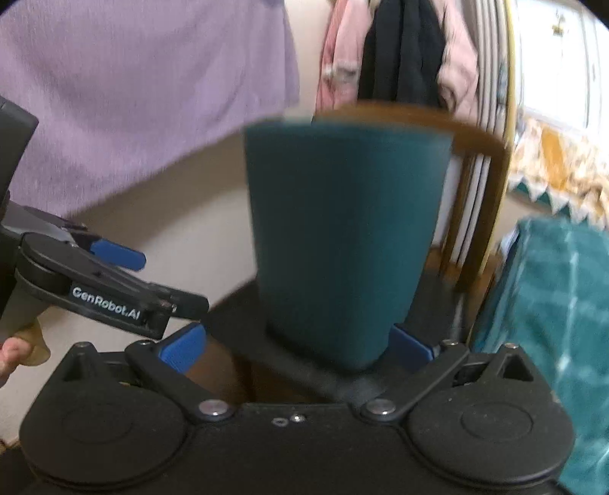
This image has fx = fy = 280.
Which one is more distant from the lens: the bin located at 343,236 or the purple fleece located at 133,95? the purple fleece
Which one is more distant from the lens: point 405,73 or point 108,191? point 405,73
Which one is more distant from the lens: point 408,142 or point 391,278? point 391,278
Which one is more distant from the lens: point 362,276 or point 168,280? point 168,280
